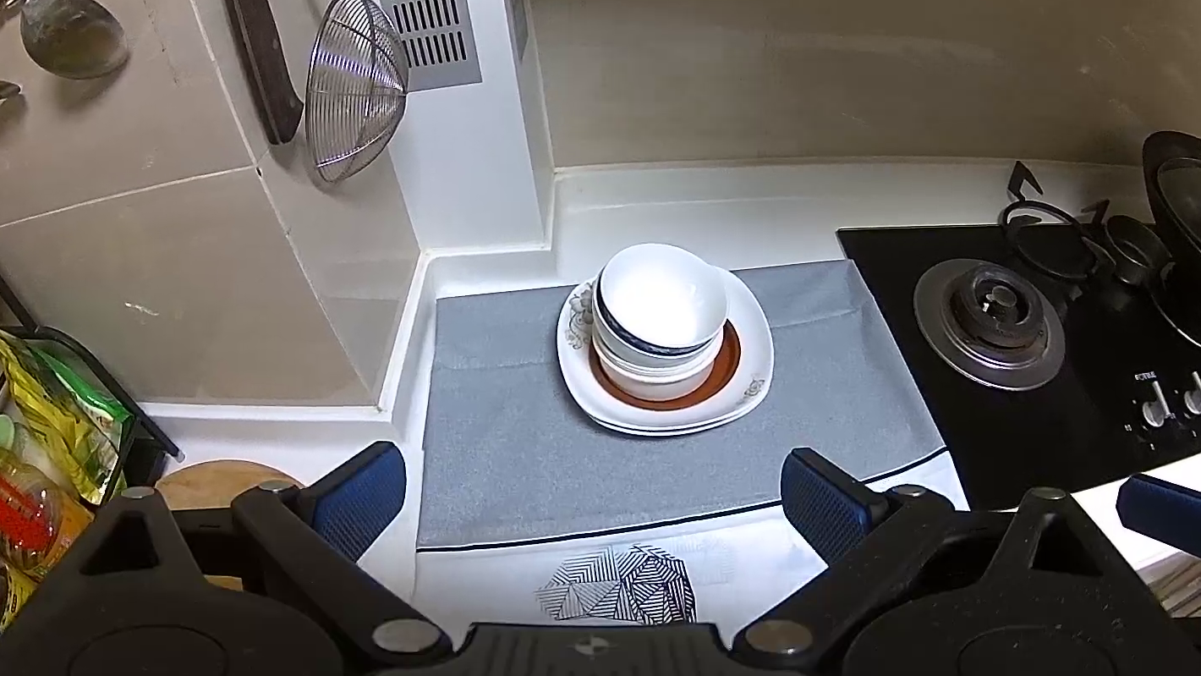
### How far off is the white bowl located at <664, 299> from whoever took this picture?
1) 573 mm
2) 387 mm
1) 573 mm

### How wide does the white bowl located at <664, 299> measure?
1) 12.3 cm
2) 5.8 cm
1) 12.3 cm

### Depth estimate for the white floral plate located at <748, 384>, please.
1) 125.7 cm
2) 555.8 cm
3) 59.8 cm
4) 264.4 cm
3) 59.8 cm

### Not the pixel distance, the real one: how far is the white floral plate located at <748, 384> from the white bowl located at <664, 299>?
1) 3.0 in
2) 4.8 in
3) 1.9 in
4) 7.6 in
2) 4.8 in

